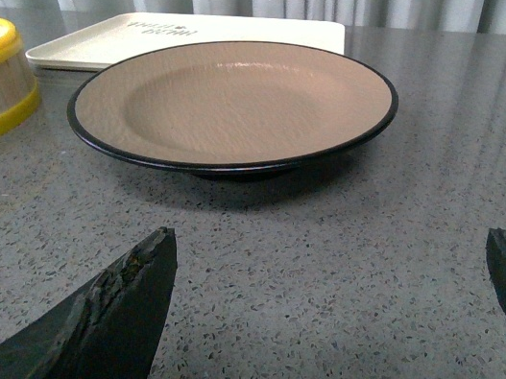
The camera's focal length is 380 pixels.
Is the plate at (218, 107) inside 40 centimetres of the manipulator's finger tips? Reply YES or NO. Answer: YES.
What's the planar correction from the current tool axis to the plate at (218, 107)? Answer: Left 6.8 centimetres, then down 5.2 centimetres.
